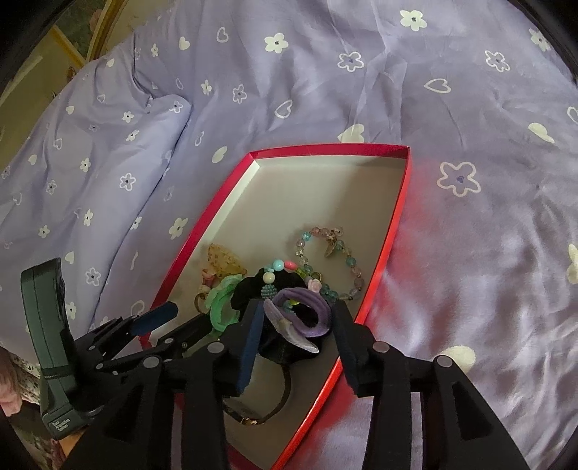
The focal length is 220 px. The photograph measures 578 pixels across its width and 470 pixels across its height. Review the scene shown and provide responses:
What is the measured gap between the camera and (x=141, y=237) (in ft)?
1.271

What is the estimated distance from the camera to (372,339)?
8.3 cm

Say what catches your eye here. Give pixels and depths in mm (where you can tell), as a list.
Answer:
- black scrunchie [253,289]: 175 mm
- purple hair tie [307,311]

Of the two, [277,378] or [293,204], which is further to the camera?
[293,204]

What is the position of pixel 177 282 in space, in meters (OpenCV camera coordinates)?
(-0.138, 0.040, 0.238)

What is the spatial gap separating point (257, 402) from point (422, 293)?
14.2cm

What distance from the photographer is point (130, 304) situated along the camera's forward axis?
0.926 feet

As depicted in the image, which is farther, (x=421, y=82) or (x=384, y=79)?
(x=384, y=79)

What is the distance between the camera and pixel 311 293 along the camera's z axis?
129 mm

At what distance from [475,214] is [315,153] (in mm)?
176

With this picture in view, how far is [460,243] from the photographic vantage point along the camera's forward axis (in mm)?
127

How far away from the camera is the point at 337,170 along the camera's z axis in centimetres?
22.4

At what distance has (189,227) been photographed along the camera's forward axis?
30.6 cm

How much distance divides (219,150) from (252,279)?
0.303 meters

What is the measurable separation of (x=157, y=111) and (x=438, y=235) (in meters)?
0.698

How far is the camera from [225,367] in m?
0.071

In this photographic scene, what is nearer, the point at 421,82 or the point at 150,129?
the point at 421,82

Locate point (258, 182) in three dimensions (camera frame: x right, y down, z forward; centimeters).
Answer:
(-4.5, -8.5, 27.9)
